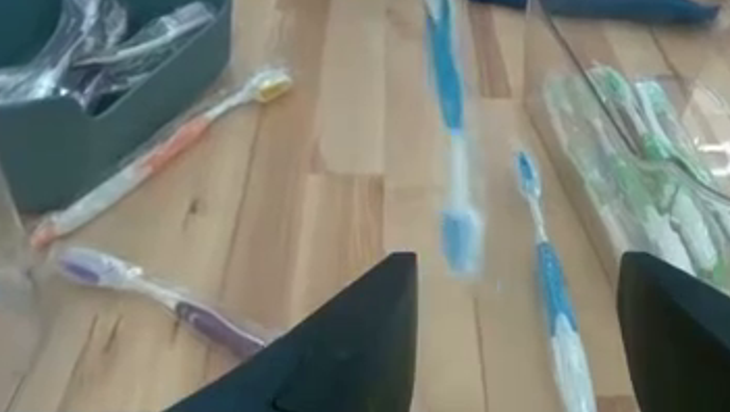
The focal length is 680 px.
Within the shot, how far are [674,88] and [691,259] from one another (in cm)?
17.9

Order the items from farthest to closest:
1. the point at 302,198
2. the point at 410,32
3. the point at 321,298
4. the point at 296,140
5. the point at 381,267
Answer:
the point at 410,32 → the point at 296,140 → the point at 302,198 → the point at 321,298 → the point at 381,267

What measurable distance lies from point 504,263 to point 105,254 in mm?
202

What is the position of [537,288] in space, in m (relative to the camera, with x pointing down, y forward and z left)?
(0.042, 0.340, -0.089)

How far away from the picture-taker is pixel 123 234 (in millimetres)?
373

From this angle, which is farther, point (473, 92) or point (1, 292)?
point (473, 92)

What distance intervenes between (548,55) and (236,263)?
0.929 ft

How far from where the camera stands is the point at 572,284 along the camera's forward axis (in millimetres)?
340

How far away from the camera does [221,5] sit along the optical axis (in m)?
0.460

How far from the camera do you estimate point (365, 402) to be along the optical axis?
0.070 m

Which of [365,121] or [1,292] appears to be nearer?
[1,292]

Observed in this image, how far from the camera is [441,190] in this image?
39.2cm

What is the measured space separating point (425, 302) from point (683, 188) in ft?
0.555

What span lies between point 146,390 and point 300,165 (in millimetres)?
154

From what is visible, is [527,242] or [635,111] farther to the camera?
[635,111]

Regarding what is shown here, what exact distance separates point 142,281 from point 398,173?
0.149 metres

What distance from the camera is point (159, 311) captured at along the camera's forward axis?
0.337m

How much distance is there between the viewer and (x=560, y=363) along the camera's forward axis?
305 millimetres

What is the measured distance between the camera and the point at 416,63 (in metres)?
0.488

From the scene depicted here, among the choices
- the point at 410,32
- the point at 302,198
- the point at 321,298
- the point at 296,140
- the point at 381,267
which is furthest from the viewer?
the point at 410,32

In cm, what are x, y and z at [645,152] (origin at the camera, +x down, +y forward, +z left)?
(-3.3, 39.9, -17.5)

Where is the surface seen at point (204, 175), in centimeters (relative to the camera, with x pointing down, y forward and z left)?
(-1.8, 40.4, 9.0)

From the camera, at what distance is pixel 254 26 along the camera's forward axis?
52.7 cm
